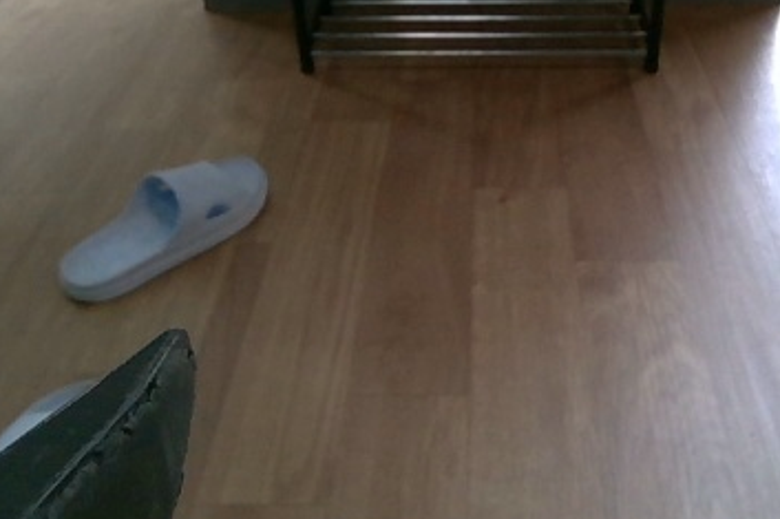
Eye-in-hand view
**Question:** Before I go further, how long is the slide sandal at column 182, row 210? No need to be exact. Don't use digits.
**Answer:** Two hundred thirty-two millimetres.

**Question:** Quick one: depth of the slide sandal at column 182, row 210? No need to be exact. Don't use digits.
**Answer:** Eight hundred eighty-five millimetres.

